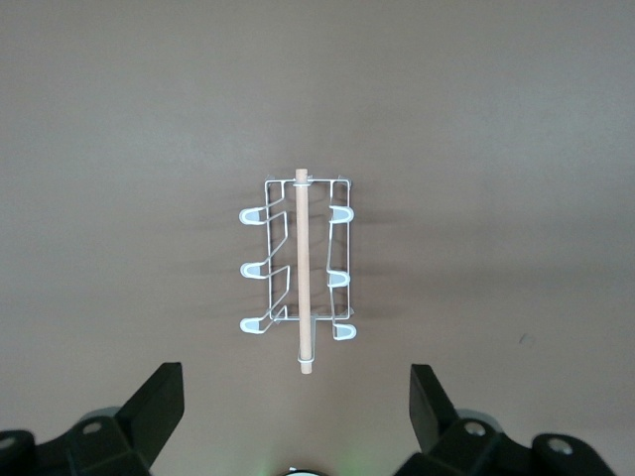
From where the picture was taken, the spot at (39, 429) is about 690 mm away.
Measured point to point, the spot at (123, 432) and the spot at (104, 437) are 9 mm apart.
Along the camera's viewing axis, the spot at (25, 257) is 637 mm out.
